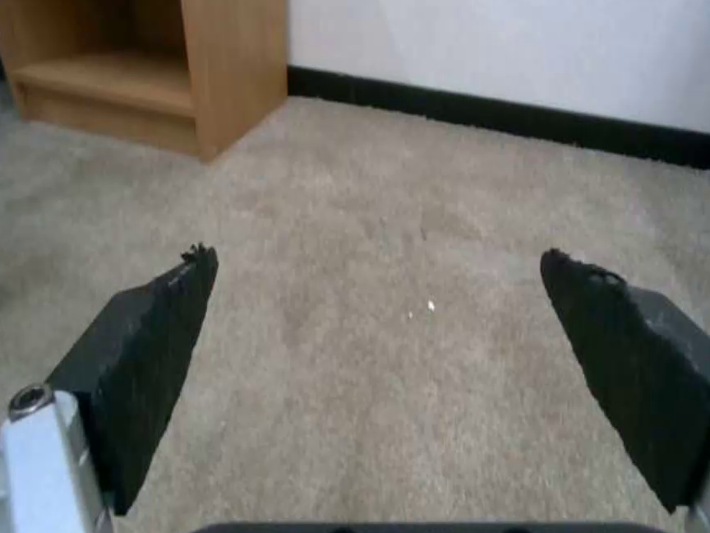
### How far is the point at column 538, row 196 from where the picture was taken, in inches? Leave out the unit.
24.5

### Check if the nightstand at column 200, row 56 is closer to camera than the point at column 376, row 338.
no

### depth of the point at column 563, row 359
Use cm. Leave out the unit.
38.6

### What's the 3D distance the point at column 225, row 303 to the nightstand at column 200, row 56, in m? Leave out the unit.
0.327

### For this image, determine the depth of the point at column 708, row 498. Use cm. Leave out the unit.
7.6

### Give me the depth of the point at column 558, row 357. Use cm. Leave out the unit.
38.9

